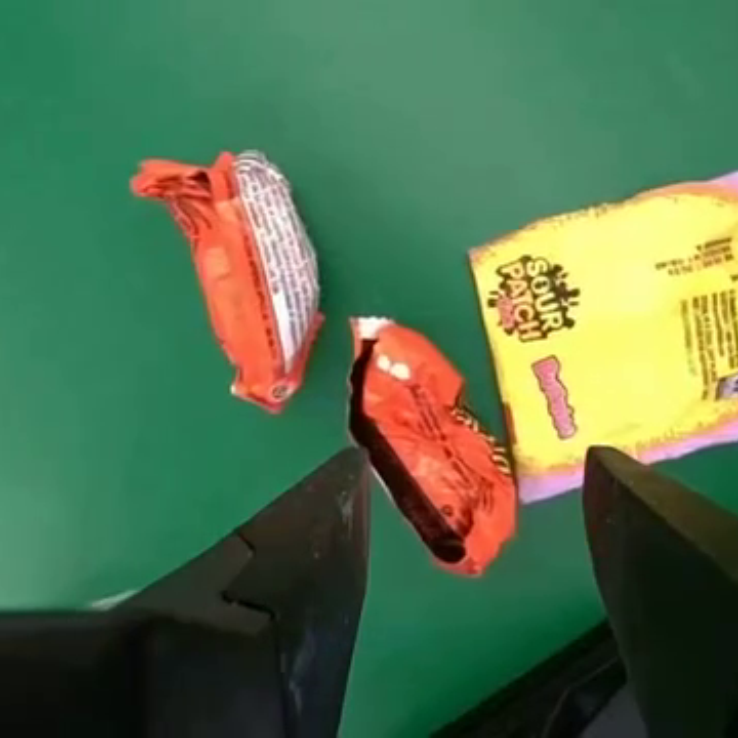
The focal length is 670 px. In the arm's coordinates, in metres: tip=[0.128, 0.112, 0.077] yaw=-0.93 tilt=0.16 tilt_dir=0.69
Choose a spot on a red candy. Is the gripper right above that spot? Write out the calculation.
Red candy: at (429, 470)
Where the gripper would land: (460, 384)
Gap right in the image: about -0.008 m
Gap up in the image: about -0.021 m
Image right, in the arm's axes = (cos(yaw), sin(yaw)) = (cos(-0.93), sin(-0.93)) = (0.598, -0.802)
Image up, in the arm's axes = (-sin(yaw), cos(yaw)) = (0.802, 0.598)
Move = gap right * image right + gap up * image up = -0.008 * (0.598, -0.802) + (-0.021) * (0.802, 0.598) = (-0.022, -0.006) m
Goal = tip + move = (0.128, 0.112) + (-0.022, -0.006) = (0.106, 0.106) m
Length of the move = sqrt((-0.022)^2 + (-0.006)^2) = 0.023 m
Lined up (within 0.02 m)? 0.023 >= 0.02, so no
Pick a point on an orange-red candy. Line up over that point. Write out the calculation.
Orange-red candy: at (244, 244)
Where the gripper would land: (460, 384)
Gap right in the image: about -0.052 m
Gap up in the image: about 0.037 m
Image right, in the arm's axes = (cos(yaw), sin(yaw)) = (cos(-0.93), sin(-0.93)) = (0.598, -0.802)
Image up, in the arm's axes = (-sin(yaw), cos(yaw)) = (0.802, 0.598)
Move = gap right * image right + gap up * image up = -0.052 * (0.598, -0.802) + 0.037 * (0.802, 0.598) = (-0.001, 0.064) m
Goal = tip + move = (0.128, 0.112) + (-0.001, 0.064) = (0.127, 0.176) m
Length of the move = sqrt((-0.001)^2 + 0.064^2) = 0.064 m
Lined up before moving (within 0.02 m)? 0.064 >= 0.02, so no
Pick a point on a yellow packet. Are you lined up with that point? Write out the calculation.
Yellow packet: at (628, 337)
Where the gripper would land: (460, 384)
Gap right in the image: about 0.046 m
Gap up in the image: about 0.012 m
Image right, in the arm's axes = (cos(yaw), sin(yaw)) = (cos(-0.93), sin(-0.93)) = (0.598, -0.802)
Image up, in the arm's axes = (-sin(yaw), cos(yaw)) = (0.802, 0.598)
Move = gap right * image right + gap up * image up = 0.046 * (0.598, -0.802) + 0.012 * (0.802, 0.598) = (0.037, -0.030) m
Goal = tip + move = (0.128, 0.112) + (0.037, -0.030) = (0.165, 0.082) m
Length of the move = sqrt(0.037^2 + (-0.030)^2) = 0.048 m
Lined up (within 0.02 m)? 0.048 >= 0.02, so no
